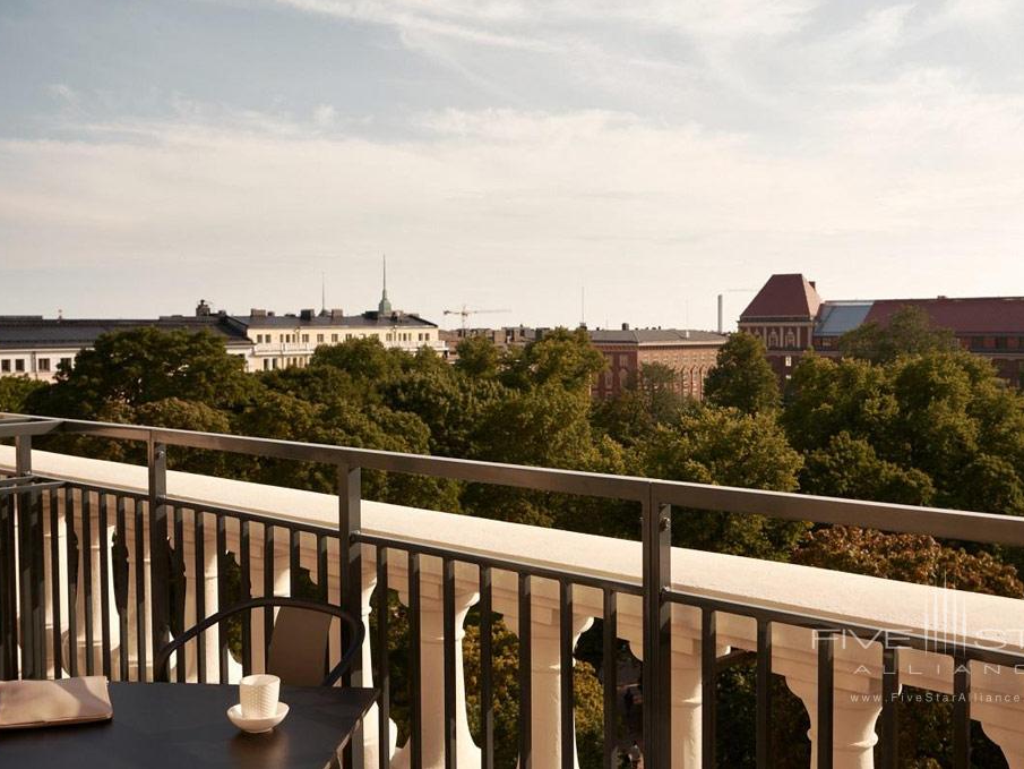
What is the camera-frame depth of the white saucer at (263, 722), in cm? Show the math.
Opposite edges: (226, 714), (289, 711)
True span across the line of sight ≈ 11.2 cm
Span in pixels = √((289 - 226)² + (714 - 711)²) = 63 px
Focal length ≈ 1100 px
Depth = focal length × true span / span in pixels = 1100 × 11.2 / 63 = 195.6 cm
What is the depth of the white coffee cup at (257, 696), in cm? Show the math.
Opposite edges: (259, 674), (259, 718)
True span across the line of sight ≈ 8.0 cm
Span in pixels = 718 - 674 = 44 px
Depth = focal length × true span / span in pixels = 1100 × 8.0 / 44 = 200.0 cm
